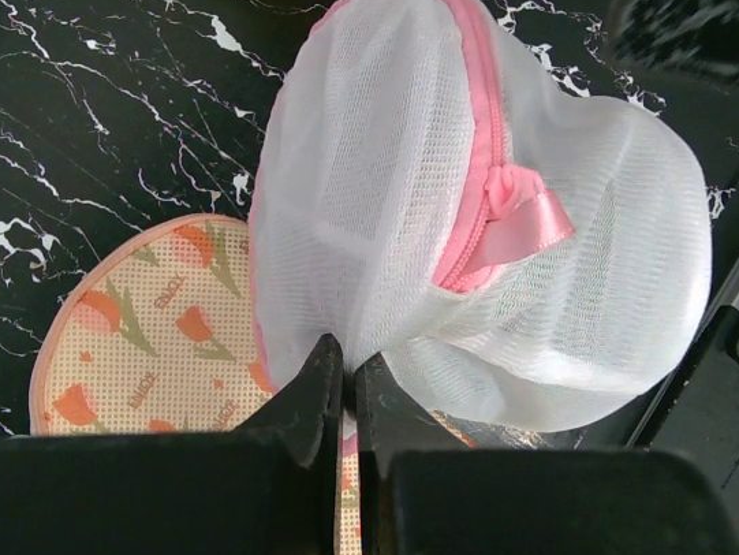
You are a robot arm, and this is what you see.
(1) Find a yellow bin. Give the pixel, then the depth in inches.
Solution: Yellow bin not found.
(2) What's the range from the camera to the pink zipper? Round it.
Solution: Approx. 5 inches.
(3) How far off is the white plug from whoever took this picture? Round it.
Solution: Not in frame.
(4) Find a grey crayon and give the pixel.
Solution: Not found.
